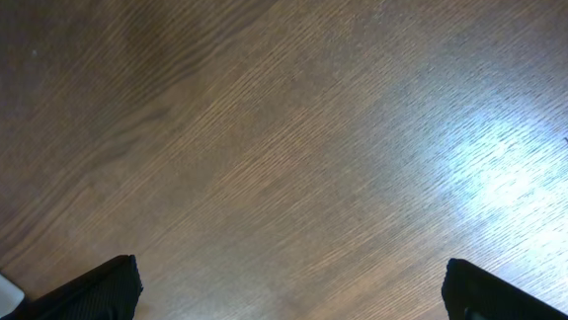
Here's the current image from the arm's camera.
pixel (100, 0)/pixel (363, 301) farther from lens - Pixel (363, 301).
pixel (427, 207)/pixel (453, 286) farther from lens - Pixel (427, 207).
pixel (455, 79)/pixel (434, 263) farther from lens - Pixel (434, 263).
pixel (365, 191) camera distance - 263 millimeters.
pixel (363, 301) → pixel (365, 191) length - 112 millimeters.
